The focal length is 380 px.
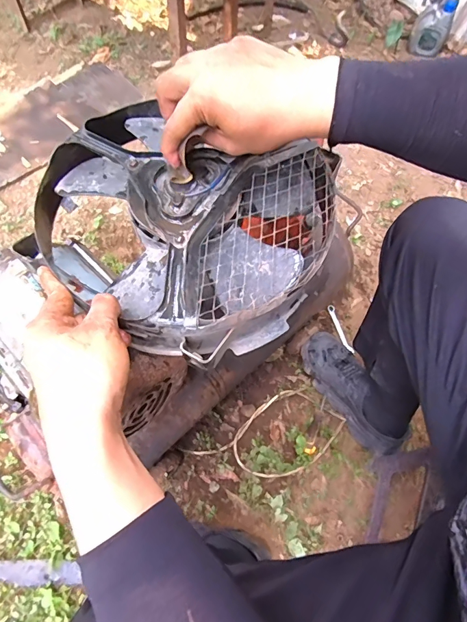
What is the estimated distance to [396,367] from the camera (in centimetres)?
64.0

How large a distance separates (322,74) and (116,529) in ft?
1.148

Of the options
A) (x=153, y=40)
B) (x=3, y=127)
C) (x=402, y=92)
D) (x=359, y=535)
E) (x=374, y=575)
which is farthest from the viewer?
(x=153, y=40)

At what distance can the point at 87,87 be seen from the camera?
125.4cm

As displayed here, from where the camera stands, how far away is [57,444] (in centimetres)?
24.9

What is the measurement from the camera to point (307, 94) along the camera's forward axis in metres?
0.298

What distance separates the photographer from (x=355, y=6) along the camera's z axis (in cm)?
162.6

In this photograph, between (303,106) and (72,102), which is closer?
(303,106)

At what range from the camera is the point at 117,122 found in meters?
0.431

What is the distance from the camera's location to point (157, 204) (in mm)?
362

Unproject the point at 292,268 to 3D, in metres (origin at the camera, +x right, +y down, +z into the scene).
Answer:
(0.055, -0.039, 0.357)

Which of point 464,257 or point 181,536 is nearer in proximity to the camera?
point 181,536

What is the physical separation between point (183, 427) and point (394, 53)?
167.6 centimetres

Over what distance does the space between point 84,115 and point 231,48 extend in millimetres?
1104

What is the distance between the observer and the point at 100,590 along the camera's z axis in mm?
212

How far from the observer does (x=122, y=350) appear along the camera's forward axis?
282 millimetres

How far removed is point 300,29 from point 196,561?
1837 millimetres

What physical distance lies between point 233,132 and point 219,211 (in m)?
0.068

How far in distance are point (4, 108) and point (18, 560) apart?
124.4 cm

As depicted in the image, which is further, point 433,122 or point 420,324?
point 420,324

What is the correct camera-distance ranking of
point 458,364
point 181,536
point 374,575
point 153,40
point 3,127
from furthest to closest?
point 153,40, point 3,127, point 458,364, point 374,575, point 181,536

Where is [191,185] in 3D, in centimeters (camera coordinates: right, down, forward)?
(-4.0, -11.9, 36.6)

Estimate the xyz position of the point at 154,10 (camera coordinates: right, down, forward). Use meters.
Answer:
(-0.308, -1.170, 1.524)
